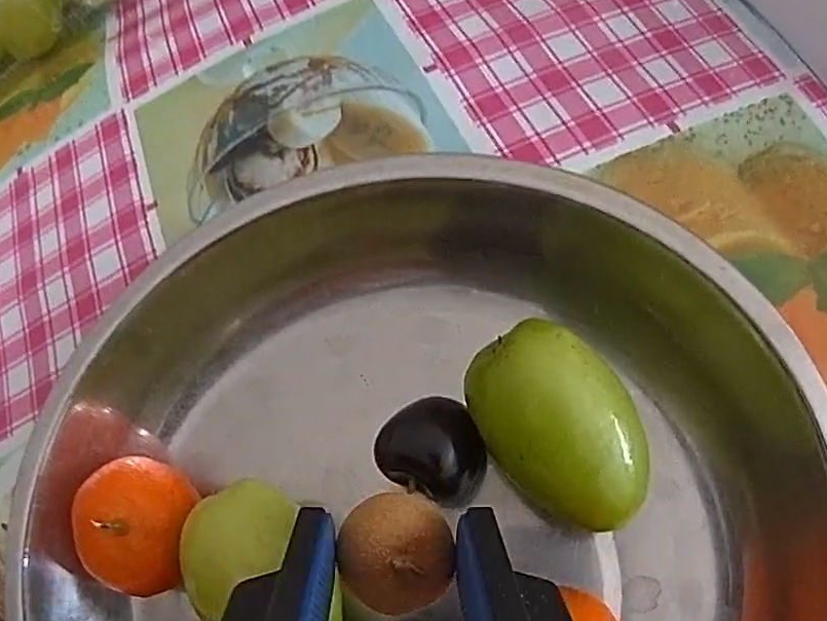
Query: Relative to the dark plum @ x=429, y=449, how far left/right, up/down and forward/back is the bowl @ x=344, y=296, using the camera's directions? I need it in centimeters. Positive means right and down and forward.
Result: -2.4, -4.1, +3.6
Query: What camera-frame translation would place the dark plum @ x=429, y=449 exactly where the brown kiwi @ x=396, y=546 is (left/right, up/down, forward/back)? I need it in centimeters. Count right and down and forward as positive.
Result: -0.9, +1.4, -3.7
Query: Which way sideways should the green fruit @ x=561, y=426 move so that it sits halfway across the photo horizontally?
Result: left
Query: Which direction in the image, down or up, should the brown kiwi be moved toward the green fruit @ x=561, y=426?
Result: up
Query: Suppose the fingers open to 6 centimeters. Is the green fruit @ x=561, y=426 too wide to slip between them?
Result: No
